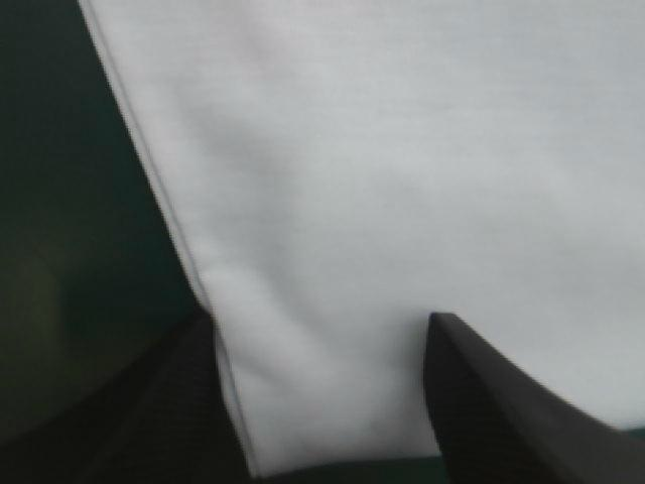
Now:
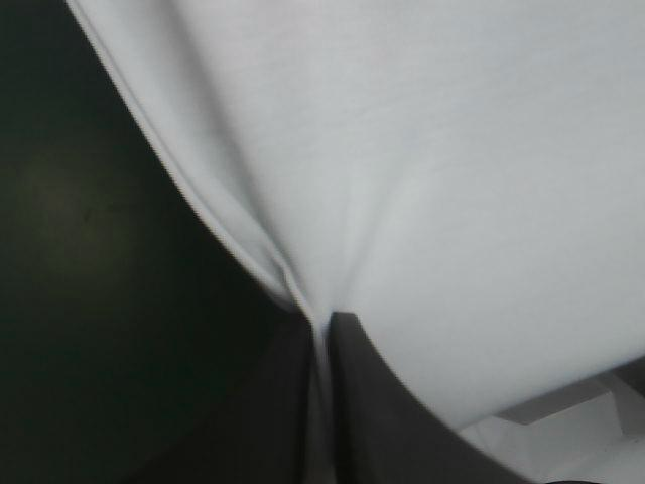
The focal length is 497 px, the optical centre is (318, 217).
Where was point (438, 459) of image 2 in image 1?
on the gripper
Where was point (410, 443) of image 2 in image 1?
on the gripper
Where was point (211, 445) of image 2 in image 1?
on the gripper
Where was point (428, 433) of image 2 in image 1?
on the gripper
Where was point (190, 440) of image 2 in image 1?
on the gripper
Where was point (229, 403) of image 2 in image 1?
on the gripper
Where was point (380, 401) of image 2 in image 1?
on the gripper
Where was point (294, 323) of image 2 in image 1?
on the gripper
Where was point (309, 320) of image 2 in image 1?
on the gripper
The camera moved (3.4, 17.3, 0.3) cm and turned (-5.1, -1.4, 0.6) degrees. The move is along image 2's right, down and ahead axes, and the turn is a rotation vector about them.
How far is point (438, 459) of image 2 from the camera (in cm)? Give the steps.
In image 1: it moves with the camera, so can't triangulate
Estimated depth ≈ 6.3 cm
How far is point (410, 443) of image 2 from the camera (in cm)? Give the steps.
In image 1: it moves with the camera, so can't triangulate
Estimated depth ≈ 6.8 cm
